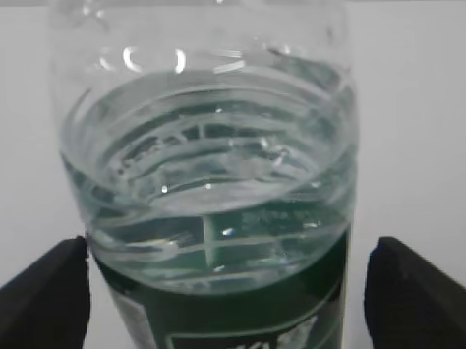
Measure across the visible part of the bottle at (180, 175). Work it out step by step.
Real size ~ 14.5 cm
Edge pixels: (68, 175), (355, 175)
Size in pixels = 355 - 68 = 287 px
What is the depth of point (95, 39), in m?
0.372
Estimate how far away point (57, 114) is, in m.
0.297
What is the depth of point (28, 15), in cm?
42.0
